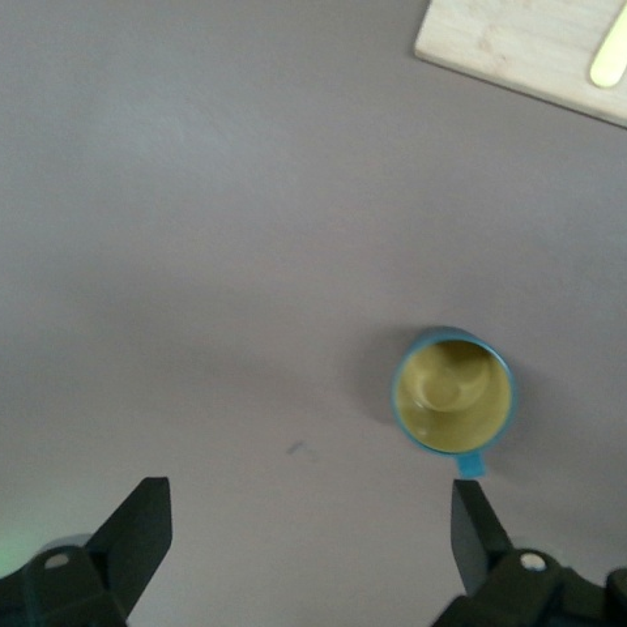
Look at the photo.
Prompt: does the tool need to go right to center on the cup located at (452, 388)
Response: yes

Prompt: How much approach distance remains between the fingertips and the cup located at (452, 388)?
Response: approx. 267 millimetres

